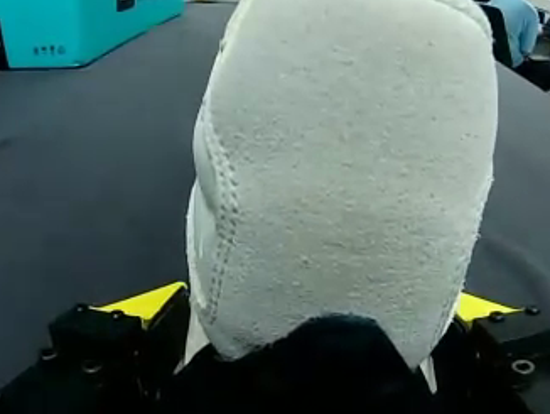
In the real scene, point (508,262) and point (21,289) are separated by 9 in, point to point.
The range from the camera to point (21,289) is 5 in.
In the real scene, point (260,44) and point (427,283) are separated by 2 in, point to point.
In this image, the depth of point (508,262) is roughly 6 in.
